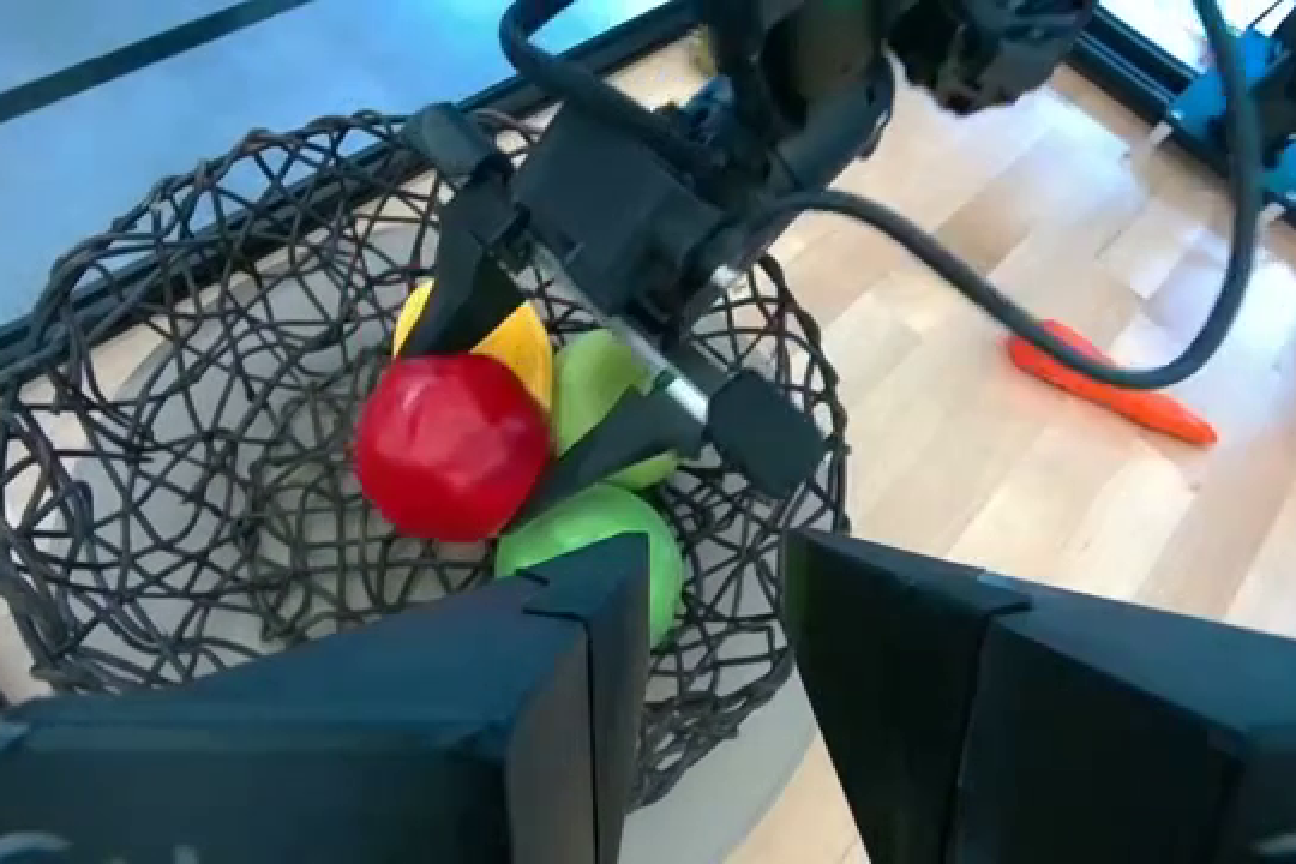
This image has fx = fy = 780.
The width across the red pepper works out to 65 mm.
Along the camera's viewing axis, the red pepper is 264 mm out.
